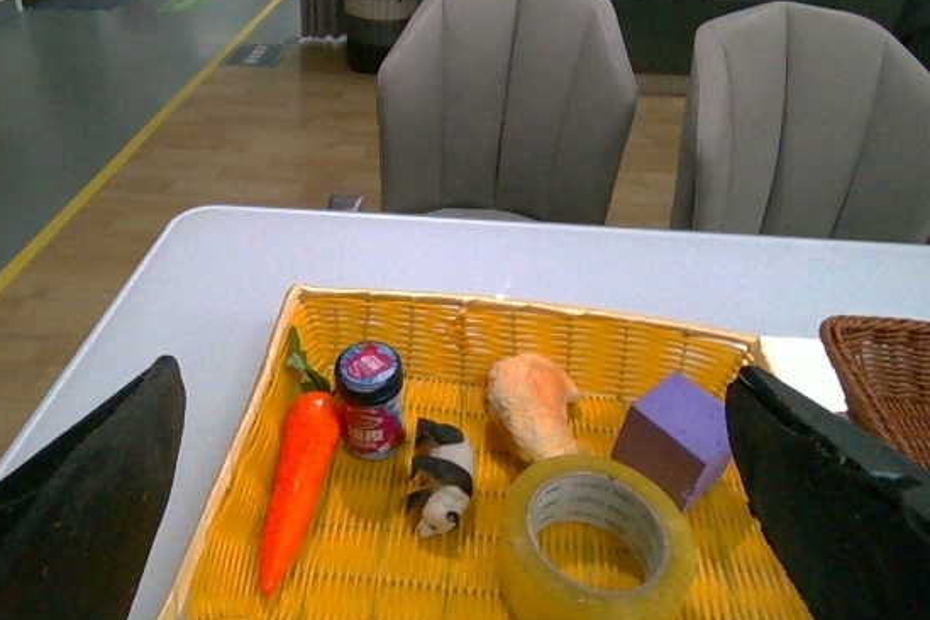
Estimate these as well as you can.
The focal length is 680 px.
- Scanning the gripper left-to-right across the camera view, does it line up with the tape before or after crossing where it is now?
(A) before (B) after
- B
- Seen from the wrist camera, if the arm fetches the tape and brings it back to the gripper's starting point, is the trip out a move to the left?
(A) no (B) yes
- A
